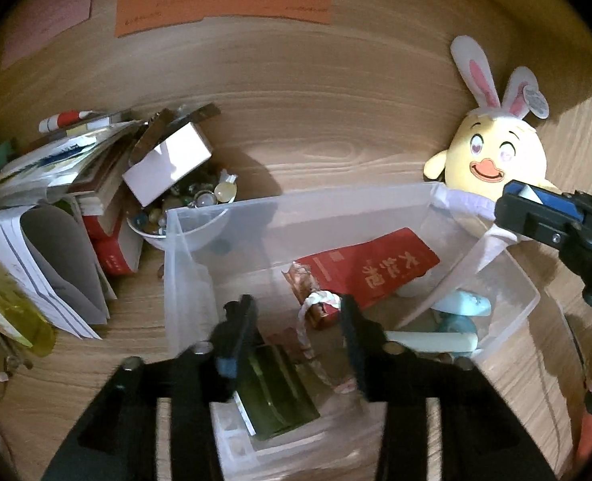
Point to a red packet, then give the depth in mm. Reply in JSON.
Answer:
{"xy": [375, 269], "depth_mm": 196}

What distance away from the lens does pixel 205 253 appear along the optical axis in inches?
7.37

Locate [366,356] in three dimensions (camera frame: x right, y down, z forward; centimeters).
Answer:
(2.3, 3.8, 7.2)

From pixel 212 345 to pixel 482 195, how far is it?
30.4 cm

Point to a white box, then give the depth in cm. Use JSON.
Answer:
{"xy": [167, 169], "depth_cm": 16.6}

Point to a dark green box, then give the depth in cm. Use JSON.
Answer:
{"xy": [275, 389], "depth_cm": 11.3}

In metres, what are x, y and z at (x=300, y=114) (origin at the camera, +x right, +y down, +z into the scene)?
(0.005, -0.134, 0.238)

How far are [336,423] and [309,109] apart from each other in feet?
0.933

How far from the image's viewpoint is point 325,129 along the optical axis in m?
0.258

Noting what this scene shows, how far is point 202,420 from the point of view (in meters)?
0.048

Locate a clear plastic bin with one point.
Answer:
(191, 269)

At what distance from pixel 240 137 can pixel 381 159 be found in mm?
186

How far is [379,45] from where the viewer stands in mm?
193

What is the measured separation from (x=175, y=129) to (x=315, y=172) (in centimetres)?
17.8

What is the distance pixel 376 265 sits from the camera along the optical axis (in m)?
0.199

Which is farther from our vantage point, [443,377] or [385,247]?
[385,247]

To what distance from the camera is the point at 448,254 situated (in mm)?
230

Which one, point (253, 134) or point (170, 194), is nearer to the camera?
point (170, 194)

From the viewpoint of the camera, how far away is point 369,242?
0.218 metres

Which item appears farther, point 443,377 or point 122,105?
point 122,105

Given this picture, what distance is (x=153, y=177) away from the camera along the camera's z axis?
164 mm
